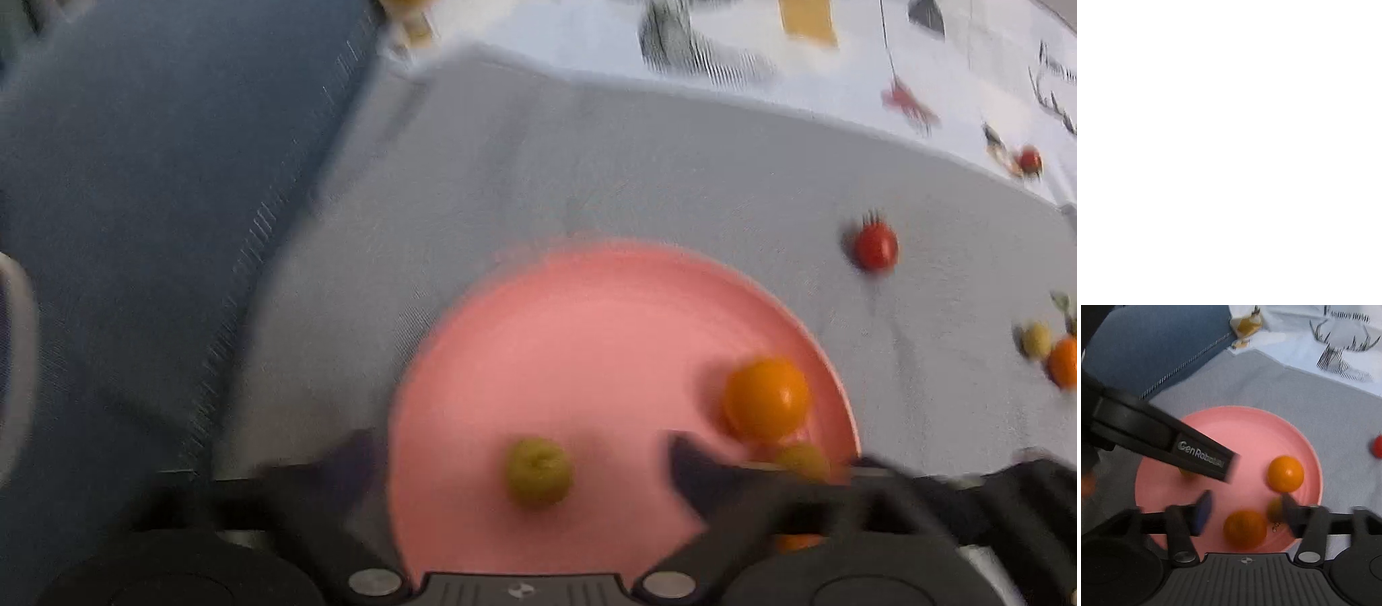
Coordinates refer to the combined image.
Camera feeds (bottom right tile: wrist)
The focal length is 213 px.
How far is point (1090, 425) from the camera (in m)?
0.072
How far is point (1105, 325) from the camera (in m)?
0.240
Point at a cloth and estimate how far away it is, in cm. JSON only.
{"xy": [1346, 317], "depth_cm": 39.6}
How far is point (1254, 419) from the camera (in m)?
0.275
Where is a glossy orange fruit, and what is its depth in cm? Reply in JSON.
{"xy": [1285, 473], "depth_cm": 20.6}
